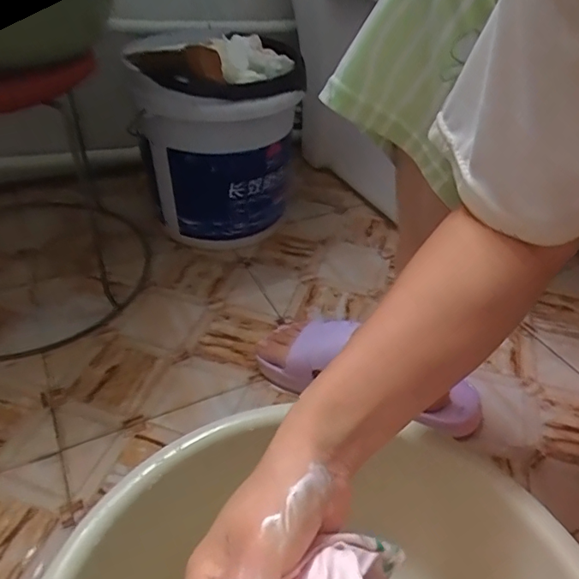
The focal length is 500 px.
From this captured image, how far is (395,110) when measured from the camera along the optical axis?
384 mm

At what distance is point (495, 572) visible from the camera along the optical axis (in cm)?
41.5

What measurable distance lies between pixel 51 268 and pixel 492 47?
2.145 ft

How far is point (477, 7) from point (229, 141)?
39.7 centimetres

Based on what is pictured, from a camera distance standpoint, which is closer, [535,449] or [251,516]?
[251,516]

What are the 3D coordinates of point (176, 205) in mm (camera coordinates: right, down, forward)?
(-168, -126, 740)

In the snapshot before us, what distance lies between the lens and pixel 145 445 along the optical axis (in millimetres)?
527

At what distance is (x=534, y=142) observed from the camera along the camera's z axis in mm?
283

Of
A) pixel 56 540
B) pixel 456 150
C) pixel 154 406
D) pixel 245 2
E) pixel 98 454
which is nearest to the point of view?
pixel 456 150

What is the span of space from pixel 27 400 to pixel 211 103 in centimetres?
41.2

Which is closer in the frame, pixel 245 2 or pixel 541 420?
pixel 541 420

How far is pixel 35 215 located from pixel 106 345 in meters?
0.341

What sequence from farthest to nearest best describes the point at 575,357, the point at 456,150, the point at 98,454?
the point at 575,357, the point at 98,454, the point at 456,150

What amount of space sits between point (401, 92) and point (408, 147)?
0.046 m

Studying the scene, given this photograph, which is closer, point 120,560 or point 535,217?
point 535,217

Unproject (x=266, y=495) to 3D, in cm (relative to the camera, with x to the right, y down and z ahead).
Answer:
(-1.2, 10.5, 25.2)

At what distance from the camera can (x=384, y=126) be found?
0.394 metres

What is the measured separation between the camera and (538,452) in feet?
1.761

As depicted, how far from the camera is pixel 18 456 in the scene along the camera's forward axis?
50.8cm

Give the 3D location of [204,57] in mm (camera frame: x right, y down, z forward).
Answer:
(-104, -283, 605)

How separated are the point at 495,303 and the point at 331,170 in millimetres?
733

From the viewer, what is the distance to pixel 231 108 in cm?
62.8

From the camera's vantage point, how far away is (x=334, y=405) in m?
0.289
